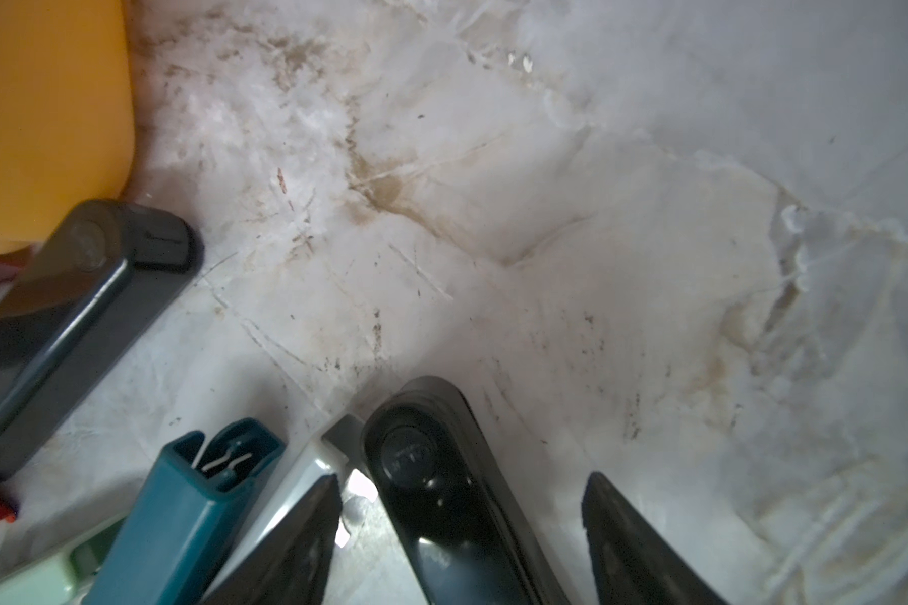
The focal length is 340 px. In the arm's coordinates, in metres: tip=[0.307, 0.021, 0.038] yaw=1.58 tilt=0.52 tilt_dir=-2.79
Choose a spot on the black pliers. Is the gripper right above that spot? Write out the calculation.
Black pliers: at (442, 497)
Going straight down, the gripper lands at: (465, 493)
Error right in the image ≈ -0.005 m
Error up in the image ≈ 0.001 m
Image right, in the arm's axes = (cos(yaw), sin(yaw)) = (cos(1.58), sin(1.58)) = (-0.009, 1.000)
Image up, in the arm's axes = (-sin(yaw), cos(yaw)) = (-1.000, -0.009)
Move = error right × image right + error up × image up = -0.005 × (-0.009, 1.000) + 0.001 × (-1.000, -0.009) = (-0.001, -0.005) m
Goal = tip + move = (0.307, 0.021) + (-0.001, -0.005) = (0.306, 0.016) m
Length of the move = √((-0.001)² + (-0.005)²) = 0.005 m
Lined up (within 0.02 m)? 0.005 < 0.02, so yes
